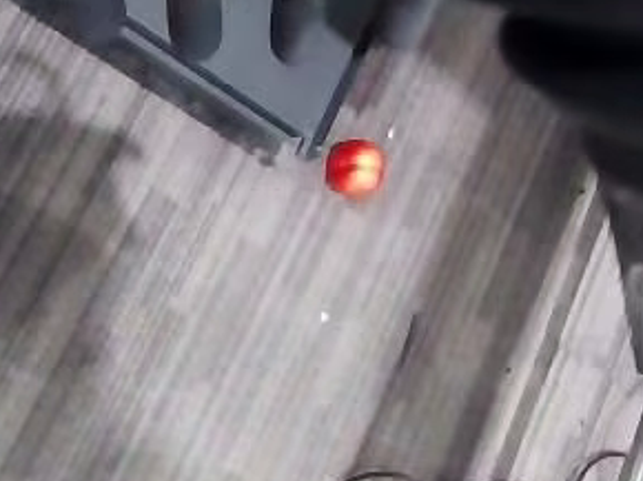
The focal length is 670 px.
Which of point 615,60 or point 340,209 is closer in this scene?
point 615,60

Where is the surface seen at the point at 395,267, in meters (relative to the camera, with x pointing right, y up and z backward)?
(0.083, -0.029, -0.769)

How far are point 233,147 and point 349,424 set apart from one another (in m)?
0.32

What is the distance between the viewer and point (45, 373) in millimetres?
584

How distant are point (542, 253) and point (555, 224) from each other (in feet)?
0.14

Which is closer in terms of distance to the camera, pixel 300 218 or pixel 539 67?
pixel 539 67

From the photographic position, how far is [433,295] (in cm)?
79.8

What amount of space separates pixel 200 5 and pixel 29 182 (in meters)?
0.47

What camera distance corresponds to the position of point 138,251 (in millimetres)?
619

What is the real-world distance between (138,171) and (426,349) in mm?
391

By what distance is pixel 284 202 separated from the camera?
693 mm

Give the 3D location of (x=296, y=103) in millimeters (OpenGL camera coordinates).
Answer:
(-20, 110, -535)

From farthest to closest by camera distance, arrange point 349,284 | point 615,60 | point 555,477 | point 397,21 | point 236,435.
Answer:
point 555,477
point 349,284
point 236,435
point 397,21
point 615,60

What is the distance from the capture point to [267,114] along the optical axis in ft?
1.72

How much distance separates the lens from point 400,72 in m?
0.76

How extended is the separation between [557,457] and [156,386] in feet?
1.84

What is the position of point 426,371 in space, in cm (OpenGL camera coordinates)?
(12.1, -15.0, -79.9)

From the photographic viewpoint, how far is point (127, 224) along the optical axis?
612 mm

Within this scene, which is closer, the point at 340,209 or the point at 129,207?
the point at 129,207

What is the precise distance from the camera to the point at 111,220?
0.60 meters

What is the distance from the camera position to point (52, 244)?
1.899 ft

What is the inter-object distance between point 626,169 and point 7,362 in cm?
58.2

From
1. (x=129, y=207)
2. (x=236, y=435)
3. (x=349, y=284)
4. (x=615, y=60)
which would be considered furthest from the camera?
(x=349, y=284)
